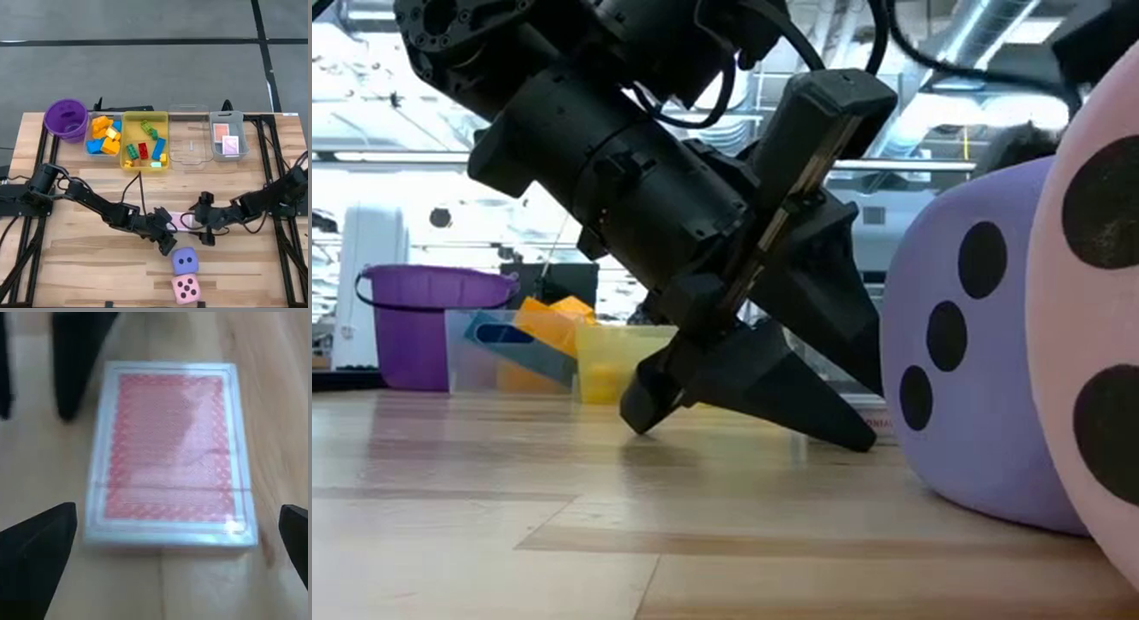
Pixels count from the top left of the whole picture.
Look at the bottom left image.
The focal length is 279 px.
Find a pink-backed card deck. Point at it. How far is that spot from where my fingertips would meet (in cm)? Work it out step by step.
Where the fingertips would meet: pixel (180, 514), depth ≈ 10.9 cm
Pink-backed card deck: pixel (171, 452), depth ≈ 12.2 cm
Forward = object depth − fingertip depth = 12.2 − 10.9 = 1.3 cm
Right of the fingertips ≈ -0.3 cm
Down from the fingertips ≈ -2.5 cm
Distance = √(forward² + right² + down²) = √(1.3² + (-0.3)² + (-2.5)²) = 2.8 cm
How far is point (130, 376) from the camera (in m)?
0.143
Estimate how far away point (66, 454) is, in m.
0.142
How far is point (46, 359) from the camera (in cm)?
17.1
